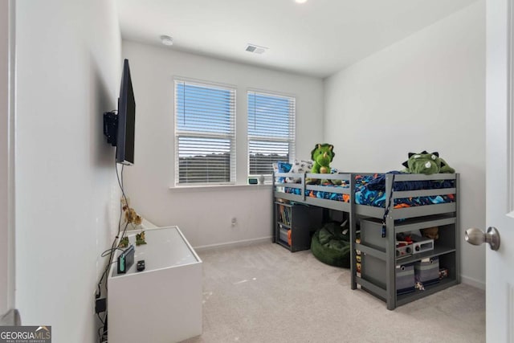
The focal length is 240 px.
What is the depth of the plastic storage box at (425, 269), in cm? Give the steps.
Opposite edges: (424, 258), (424, 285)
Physical size ≈ 23.5 cm
Size in pixels = 285 - 258 = 27 px
Distance = focal length * physical size / size in pixels = 240 * 23.5 / 27 = 208.9 cm
